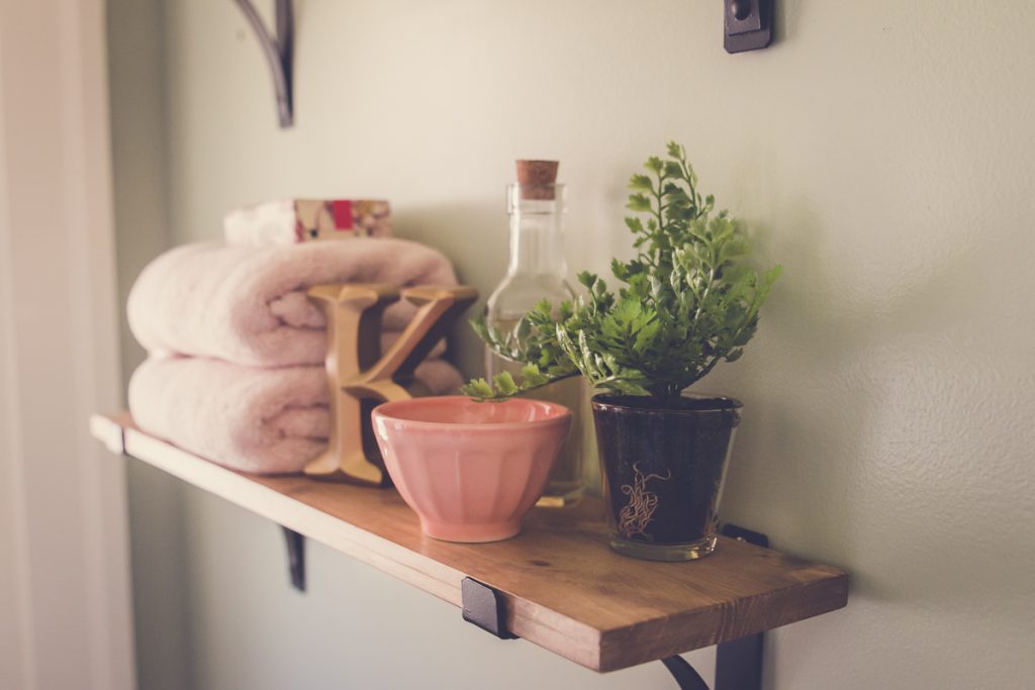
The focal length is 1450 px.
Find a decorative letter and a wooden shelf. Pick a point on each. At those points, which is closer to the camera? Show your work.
Decorative letter: pixel (374, 369), depth ≈ 103.0 cm
Wooden shelf: pixel (531, 564), depth ≈ 84.2 cm
Compare the depths: 84.2 < 103.0
Closer: wooden shelf
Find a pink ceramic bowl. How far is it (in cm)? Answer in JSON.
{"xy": [471, 462], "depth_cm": 86.2}
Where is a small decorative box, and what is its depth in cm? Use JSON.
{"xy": [307, 221], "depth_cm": 110.7}
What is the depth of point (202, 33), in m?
1.470
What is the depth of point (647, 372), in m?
0.825
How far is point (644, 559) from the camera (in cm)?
84.7
